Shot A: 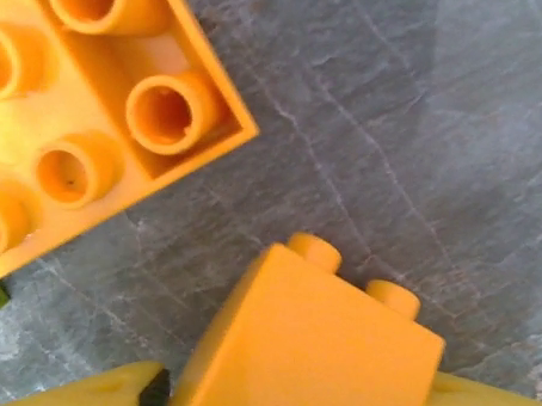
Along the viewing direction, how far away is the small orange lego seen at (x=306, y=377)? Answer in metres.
about 0.069 m

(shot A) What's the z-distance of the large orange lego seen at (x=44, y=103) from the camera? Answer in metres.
about 0.061 m

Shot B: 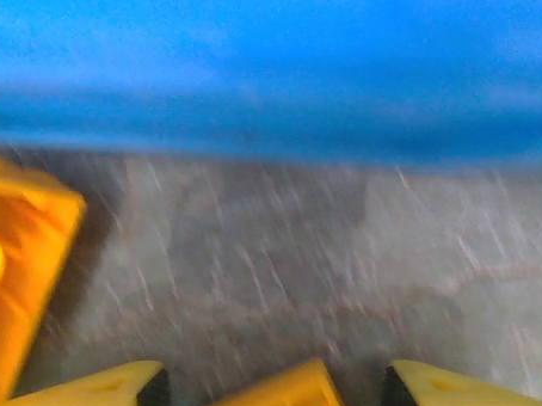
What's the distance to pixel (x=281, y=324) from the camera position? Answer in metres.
about 0.094 m

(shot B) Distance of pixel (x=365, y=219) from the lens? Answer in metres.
about 0.093 m

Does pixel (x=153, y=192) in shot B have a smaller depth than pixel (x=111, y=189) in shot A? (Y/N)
N

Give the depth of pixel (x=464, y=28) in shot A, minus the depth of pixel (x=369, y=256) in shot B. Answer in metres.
-0.024 m

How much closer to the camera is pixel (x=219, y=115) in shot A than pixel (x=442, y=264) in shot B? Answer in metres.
0.031 m

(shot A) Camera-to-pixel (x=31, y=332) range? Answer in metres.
about 0.098 m

